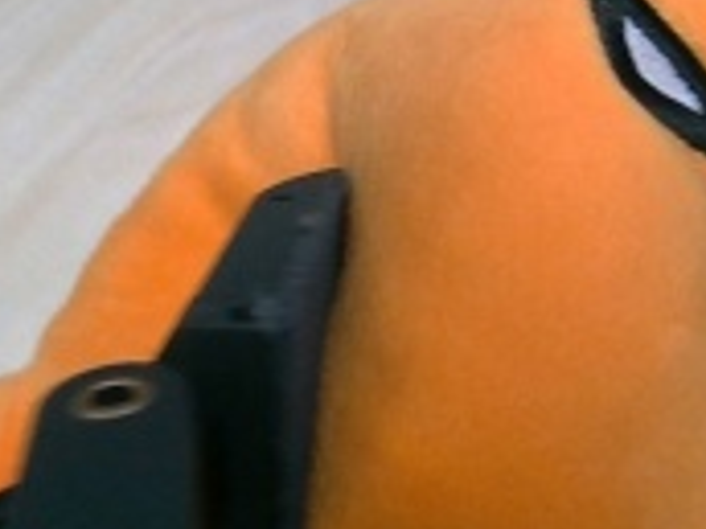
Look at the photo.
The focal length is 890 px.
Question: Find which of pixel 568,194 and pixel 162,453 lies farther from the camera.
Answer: Pixel 568,194 is deeper.

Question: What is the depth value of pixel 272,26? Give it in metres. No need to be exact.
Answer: That's 0.24 meters.

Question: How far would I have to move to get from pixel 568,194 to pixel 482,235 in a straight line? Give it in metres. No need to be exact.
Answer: It's about 0.01 meters.

